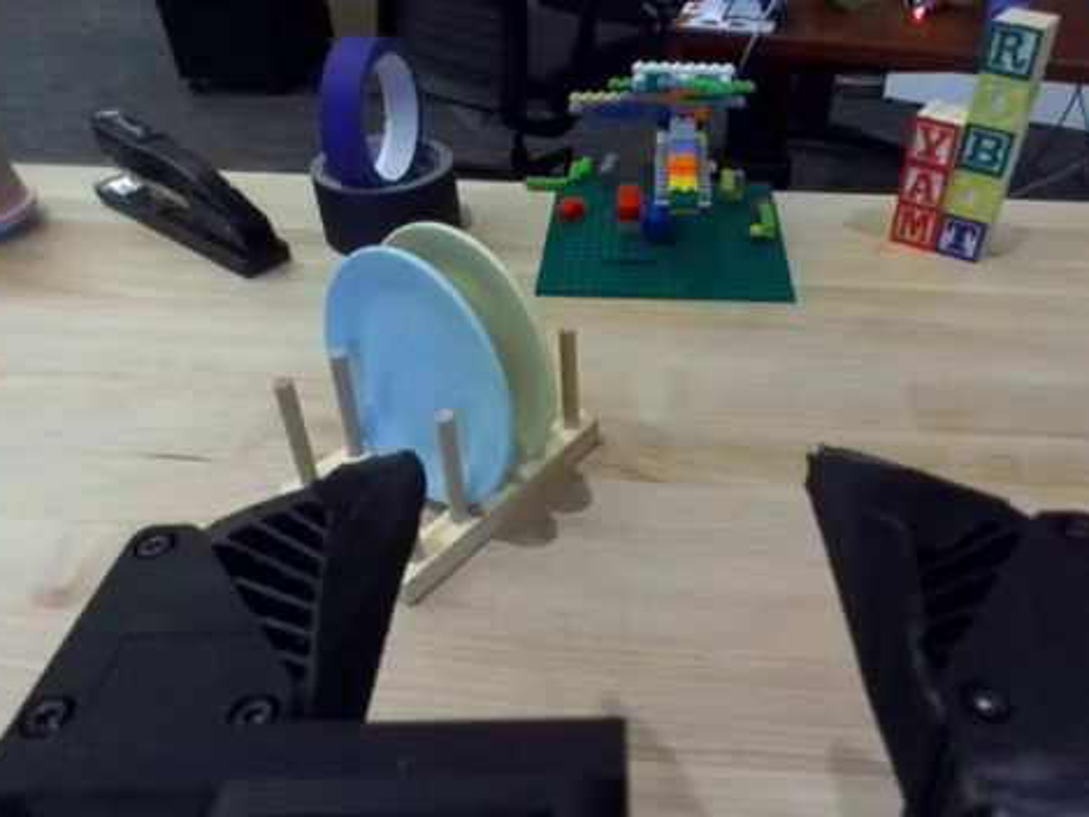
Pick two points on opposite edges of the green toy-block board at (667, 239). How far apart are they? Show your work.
True span ~ 15.8 cm
Opposite edges: (545, 236), (780, 243)
Apparent span = sqrt((780 - 545)**2 + (243 - 236)**2) = 235 px
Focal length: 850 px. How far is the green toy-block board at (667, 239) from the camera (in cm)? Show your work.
Depth = focal length * true span / apparent span = 850 * 15.8 / 235 = 57.1 cm
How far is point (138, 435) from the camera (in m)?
0.43
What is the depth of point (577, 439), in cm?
40.6
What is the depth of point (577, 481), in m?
0.40
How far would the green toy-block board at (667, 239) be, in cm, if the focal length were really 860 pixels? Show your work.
Depth = focal length * true span / apparent span = 860 * 15.8 / 235 = 57.8 cm
